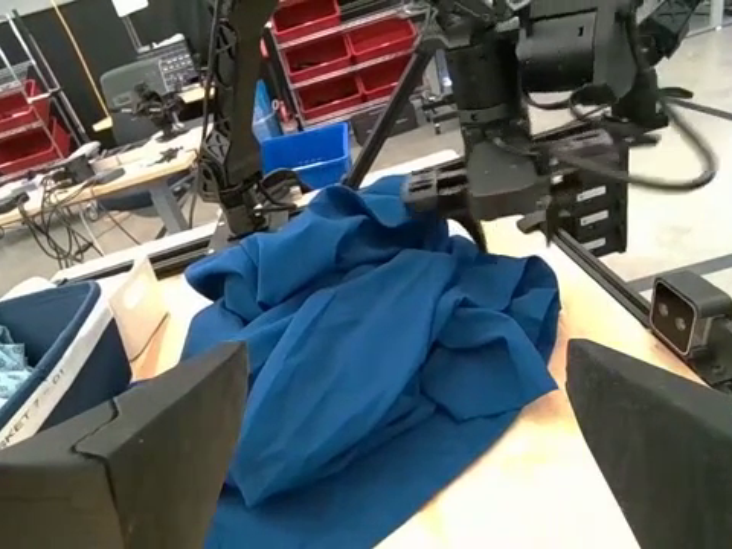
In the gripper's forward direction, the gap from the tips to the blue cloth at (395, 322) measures 0.21 m.
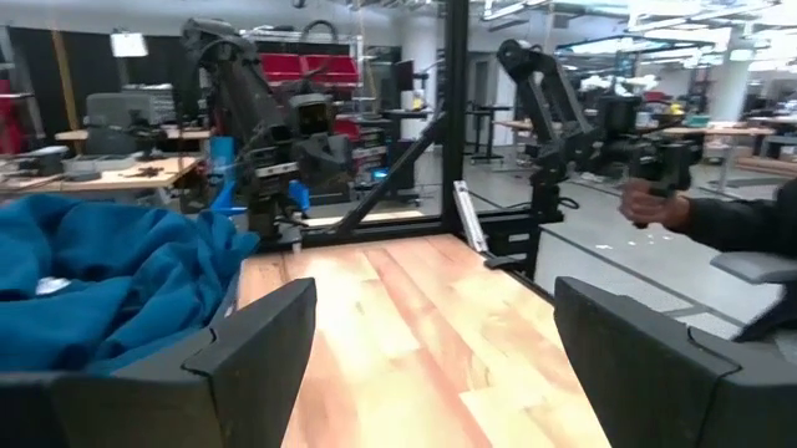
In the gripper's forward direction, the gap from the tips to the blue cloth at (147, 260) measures 0.19 m.
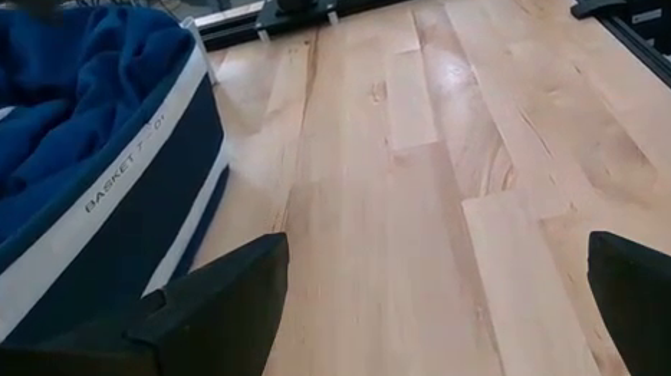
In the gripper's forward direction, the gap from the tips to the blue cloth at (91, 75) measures 0.21 m.
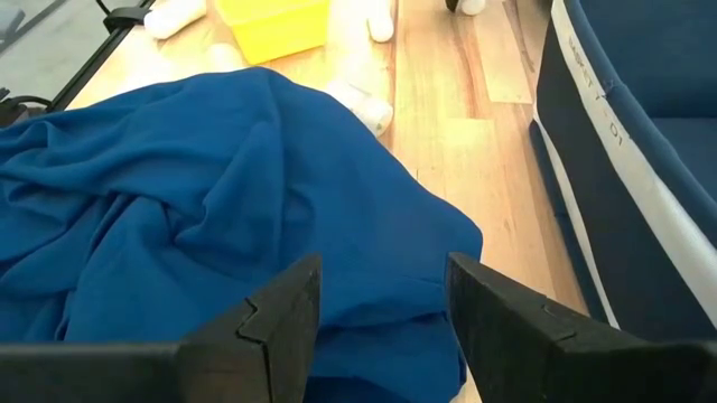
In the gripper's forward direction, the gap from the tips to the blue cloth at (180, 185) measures 0.08 m.
